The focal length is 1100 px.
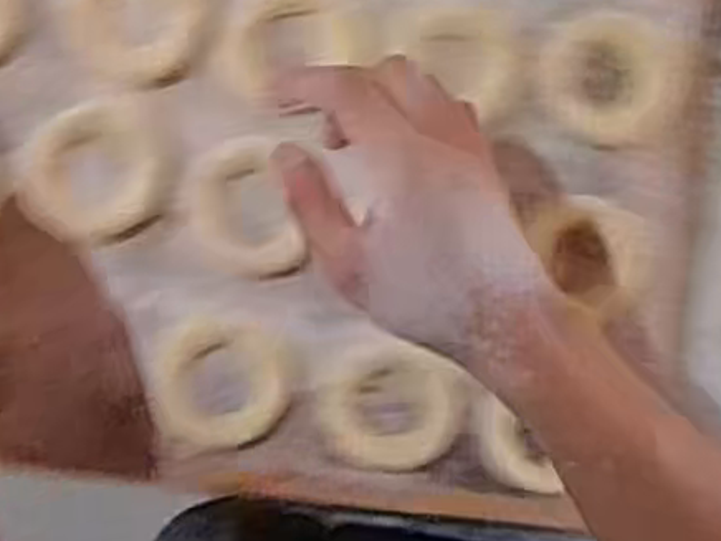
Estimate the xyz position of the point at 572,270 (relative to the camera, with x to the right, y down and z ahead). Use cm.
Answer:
(10.5, 0.0, 56.1)

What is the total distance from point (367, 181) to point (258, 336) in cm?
12.9

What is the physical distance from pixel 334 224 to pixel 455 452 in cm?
16.6

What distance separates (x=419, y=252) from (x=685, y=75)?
23.2 centimetres

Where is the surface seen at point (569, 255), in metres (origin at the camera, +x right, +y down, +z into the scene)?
(0.103, -0.007, 0.560)

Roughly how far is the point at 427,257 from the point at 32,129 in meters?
0.214

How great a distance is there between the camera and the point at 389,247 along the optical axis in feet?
1.425

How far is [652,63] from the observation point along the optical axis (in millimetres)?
578

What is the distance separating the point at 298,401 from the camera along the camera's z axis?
1.767 feet

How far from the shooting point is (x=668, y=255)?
22.96 inches

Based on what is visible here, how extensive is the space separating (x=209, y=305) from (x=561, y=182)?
185 millimetres

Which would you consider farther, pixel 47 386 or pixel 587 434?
pixel 47 386

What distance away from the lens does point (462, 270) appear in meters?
0.433

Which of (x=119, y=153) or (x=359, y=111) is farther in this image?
(x=119, y=153)

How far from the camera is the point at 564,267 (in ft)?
1.831

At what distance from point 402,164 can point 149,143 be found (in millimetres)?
156

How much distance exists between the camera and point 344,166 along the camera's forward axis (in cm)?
44.4

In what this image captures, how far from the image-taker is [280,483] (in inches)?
21.55

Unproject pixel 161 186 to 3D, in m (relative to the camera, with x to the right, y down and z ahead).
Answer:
(-0.097, -0.041, 0.530)

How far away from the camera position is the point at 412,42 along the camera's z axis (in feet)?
1.775

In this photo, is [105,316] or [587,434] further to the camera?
[105,316]
